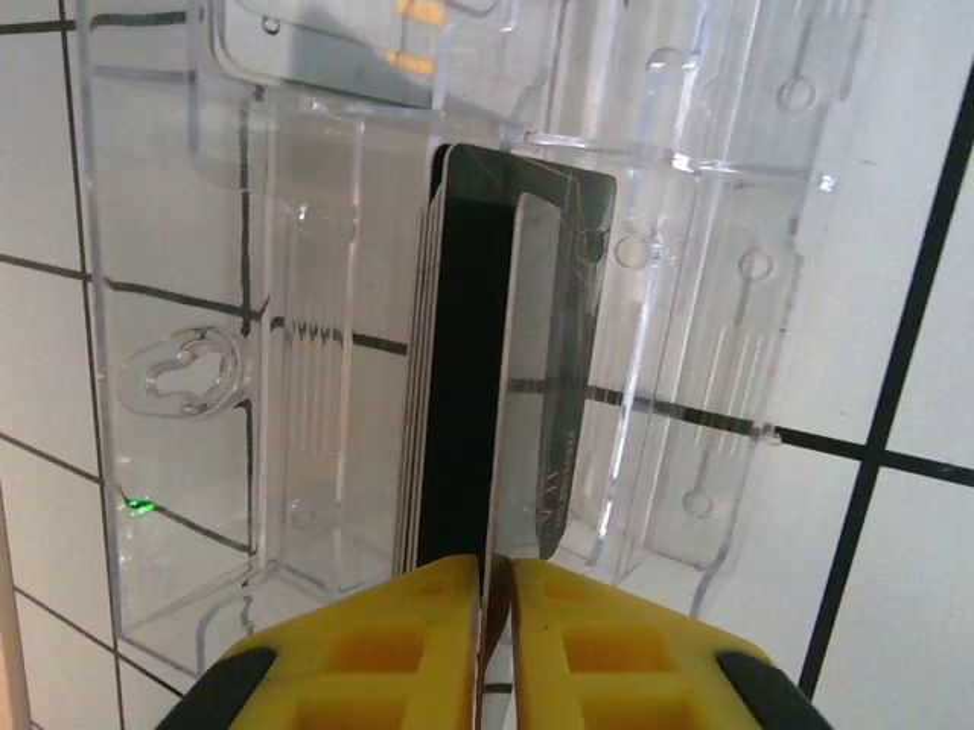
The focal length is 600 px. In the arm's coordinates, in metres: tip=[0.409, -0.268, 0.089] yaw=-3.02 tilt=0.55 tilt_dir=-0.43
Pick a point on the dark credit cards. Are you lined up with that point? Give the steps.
Dark credit cards: at (480, 380)
Spot straight below the gripper: (627, 448)
Error right in the picture ≈ -0.001 m
Error up in the picture ≈ 0.032 m
Picture right, in the arm's axes = (cos(yaw), sin(yaw)) = (cos(-3.02), sin(-3.02)) = (-0.993, -0.121)
Picture up, in the arm's axes = (-sin(yaw), cos(yaw)) = (0.121, -0.993)
Move = error right × picture right + error up × picture up = -0.001 × (-0.993, -0.121) + 0.032 × (0.121, -0.993) = (0.005, -0.032) m
Target = tip + move = (0.409, -0.268) + (0.005, -0.032) = (0.414, -0.300) m
Length of the move = √(0.005² + (-0.032)²) = 0.032 m
Lined up (within 0.02 m)? 0.032 ≥ 0.02, so no
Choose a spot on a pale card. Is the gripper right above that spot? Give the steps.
Pale card: at (366, 38)
Spot straight below the gripper: (627, 448)
Error right in the picture ≈ -0.081 m
Error up in the picture ≈ 0.114 m
Picture right, in the arm's axes = (cos(yaw), sin(yaw)) = (cos(-3.02), sin(-3.02)) = (-0.993, -0.121)
Picture up, in the arm's axes = (-sin(yaw), cos(yaw)) = (0.121, -0.993)
Move = error right × picture right + error up × picture up = -0.081 × (-0.993, -0.121) + 0.114 × (0.121, -0.993) = (0.094, -0.103) m
Target = tip + move = (0.409, -0.268) + (0.094, -0.103) = (0.503, -0.371) m
Length of the move = √(0.094² + (-0.103)²) = 0.139 m
Lined up (within 0.02 m)? 0.139 ≥ 0.02, so no
